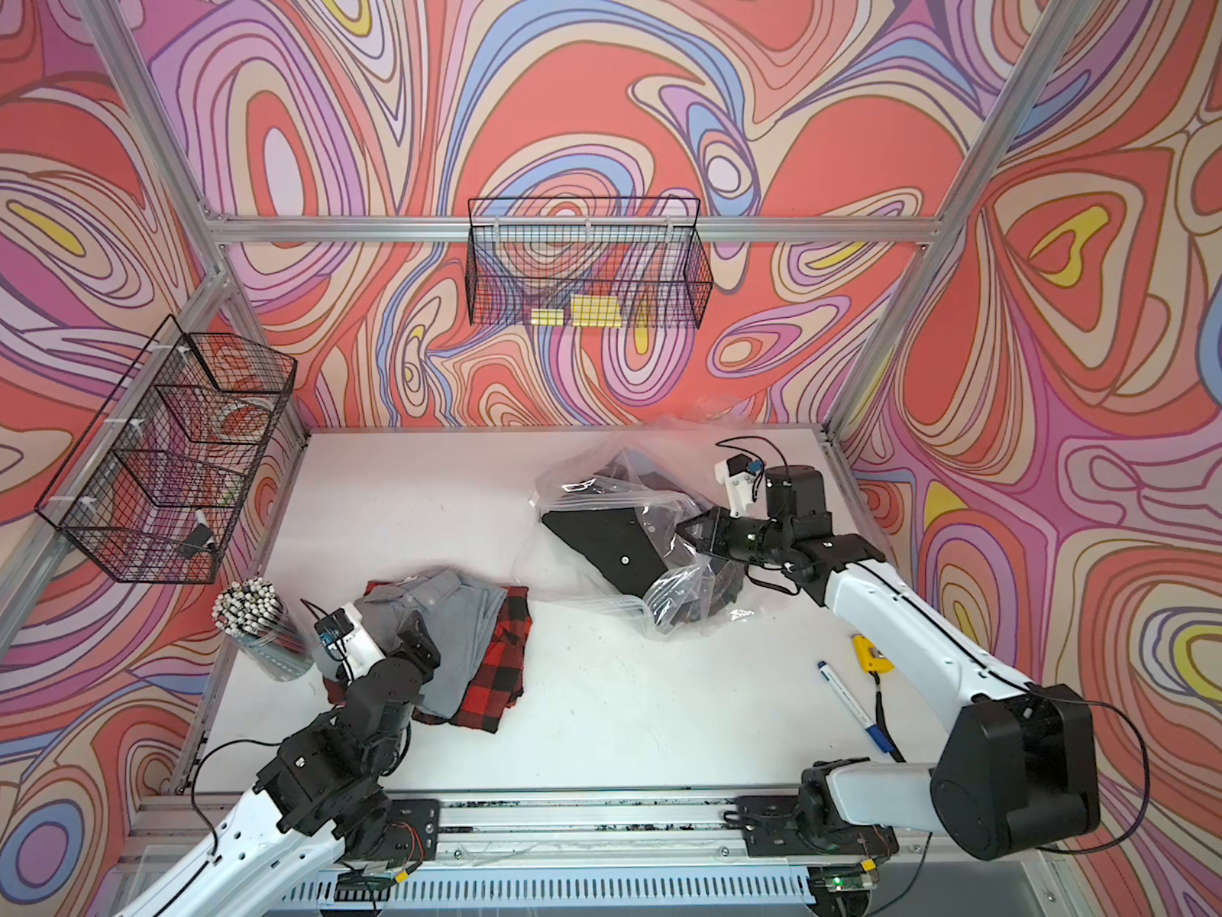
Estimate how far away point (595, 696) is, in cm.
86.9
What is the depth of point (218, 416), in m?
0.88
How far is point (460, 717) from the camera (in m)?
0.82
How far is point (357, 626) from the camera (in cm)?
67.0
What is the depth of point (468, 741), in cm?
82.6
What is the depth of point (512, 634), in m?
0.89
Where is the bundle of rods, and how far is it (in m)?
(250, 613), 0.750 m
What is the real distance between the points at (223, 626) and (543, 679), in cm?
46.5
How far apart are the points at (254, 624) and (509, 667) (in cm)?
36.5
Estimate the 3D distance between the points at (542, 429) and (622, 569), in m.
0.44
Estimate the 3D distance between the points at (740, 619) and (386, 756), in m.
0.61
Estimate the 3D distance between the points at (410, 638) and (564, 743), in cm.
30.7
